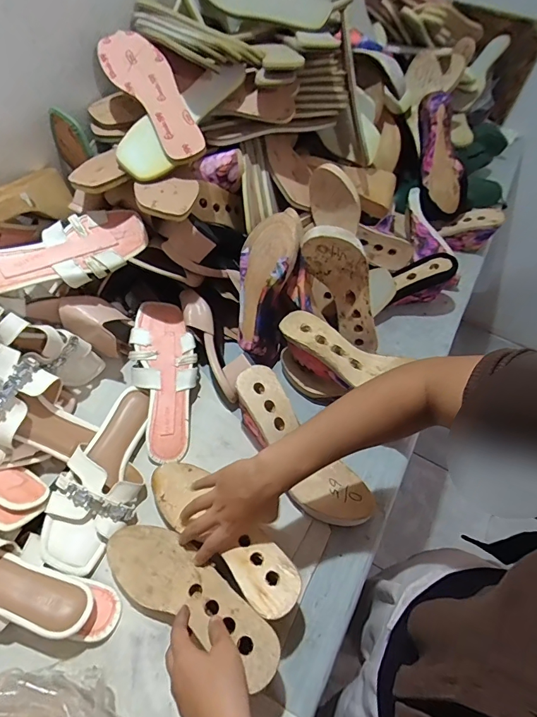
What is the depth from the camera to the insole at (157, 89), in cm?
58.8
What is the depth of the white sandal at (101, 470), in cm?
53.9
